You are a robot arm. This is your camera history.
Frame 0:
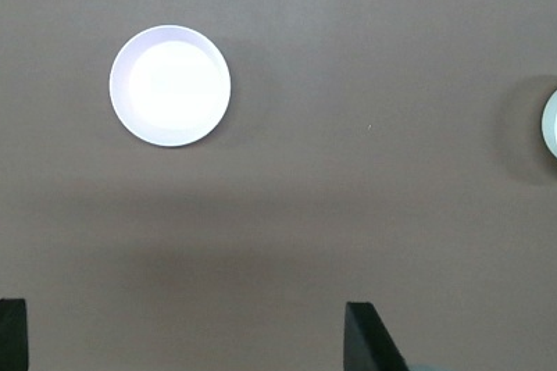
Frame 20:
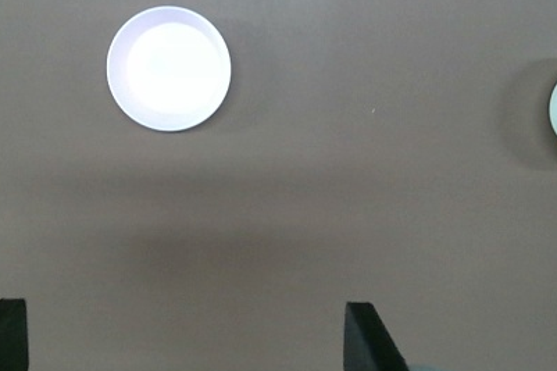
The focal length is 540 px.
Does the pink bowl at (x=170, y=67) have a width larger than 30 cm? No
